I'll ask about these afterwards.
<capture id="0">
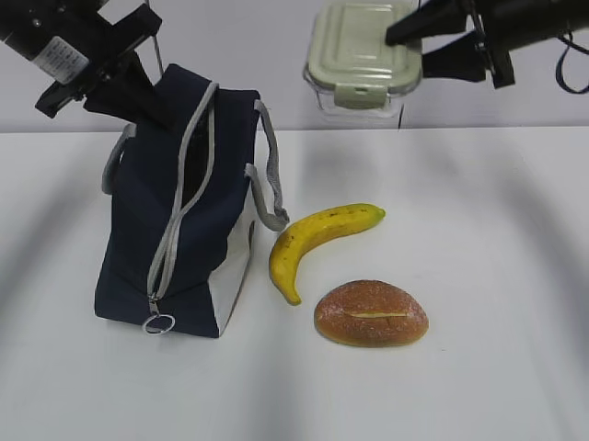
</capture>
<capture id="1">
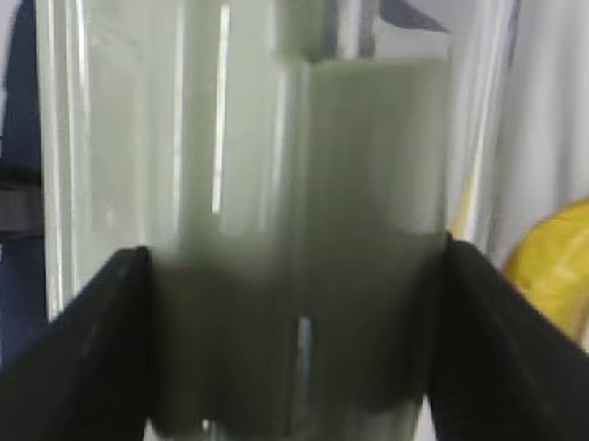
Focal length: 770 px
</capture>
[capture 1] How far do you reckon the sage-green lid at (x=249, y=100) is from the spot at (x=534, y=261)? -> 0.281 m
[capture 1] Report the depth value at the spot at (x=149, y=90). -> 0.106 m
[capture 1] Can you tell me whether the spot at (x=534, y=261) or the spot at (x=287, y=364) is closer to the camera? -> the spot at (x=287, y=364)
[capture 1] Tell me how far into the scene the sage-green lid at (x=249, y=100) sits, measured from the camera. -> 0.090 m
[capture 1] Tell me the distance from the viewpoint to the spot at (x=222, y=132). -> 0.094 m
